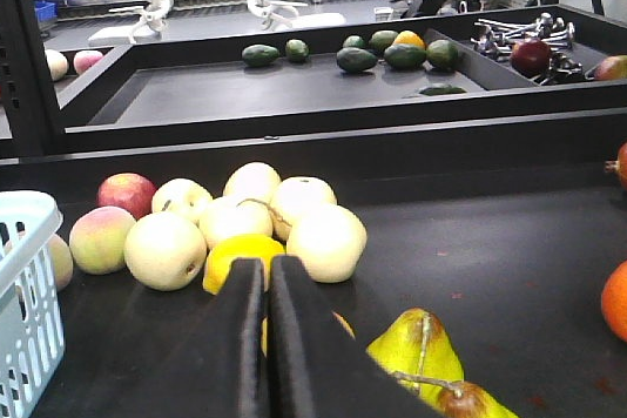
- If the camera pans steadily, which direction, left or right, keeps the apple in view the longest? Format: JSON
- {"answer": "left"}
- With the gripper at the image centre, which of its sides is more likely to bump the apple, right or left? Format: JSON
- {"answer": "left"}
